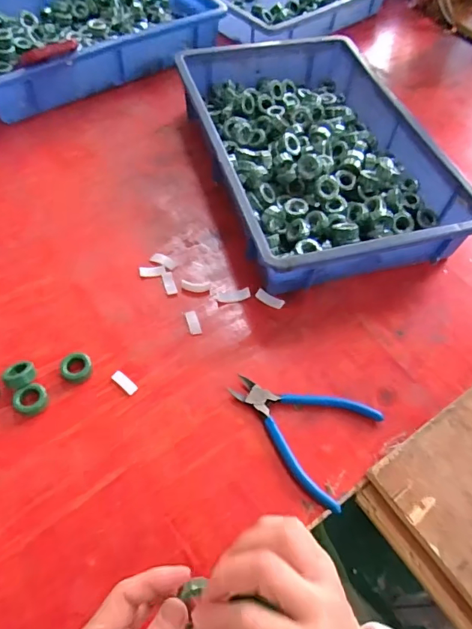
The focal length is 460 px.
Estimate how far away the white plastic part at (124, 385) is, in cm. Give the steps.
Edges: (114, 372), (135, 393)
True size ~ 3.0 cm
Size in the image = sqrt((135 - 114)**2 + (393 - 372)**2) = 30 px
Depth = focal length * true size / size in the image = 460 * 3.0 / 30 = 46.0 cm
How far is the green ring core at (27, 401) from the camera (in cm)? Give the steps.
Edges: (11, 399), (48, 399)
True size ~ 3.6 cm
Size in the image = 48 - 11 = 37 px
Depth = focal length * true size / size in the image = 460 * 3.6 / 37 = 44.8 cm
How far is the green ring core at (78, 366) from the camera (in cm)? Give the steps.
Edges: (59, 368), (92, 368)
True size ~ 3.4 cm
Size in the image = 92 - 59 = 33 px
Depth = focal length * true size / size in the image = 460 * 3.4 / 33 = 47.4 cm
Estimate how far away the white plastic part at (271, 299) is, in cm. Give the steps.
Edges: (256, 292), (283, 306)
True size ~ 3.6 cm
Size in the image = sqrt((283 - 256)**2 + (306 - 292)**2) = 30 px
Depth = focal length * true size / size in the image = 460 * 3.6 / 30 = 55.2 cm
